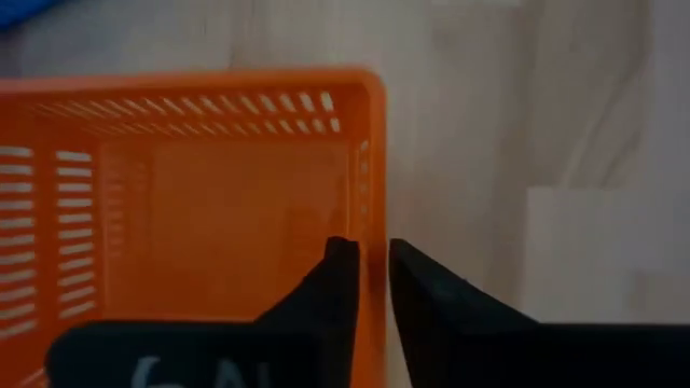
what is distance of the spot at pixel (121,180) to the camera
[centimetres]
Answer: 16.9 cm
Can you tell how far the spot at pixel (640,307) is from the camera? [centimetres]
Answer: 15.6 cm
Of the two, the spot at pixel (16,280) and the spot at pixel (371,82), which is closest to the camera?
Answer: The spot at pixel (371,82)
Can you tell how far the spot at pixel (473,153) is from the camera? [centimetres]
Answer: 16.1 cm
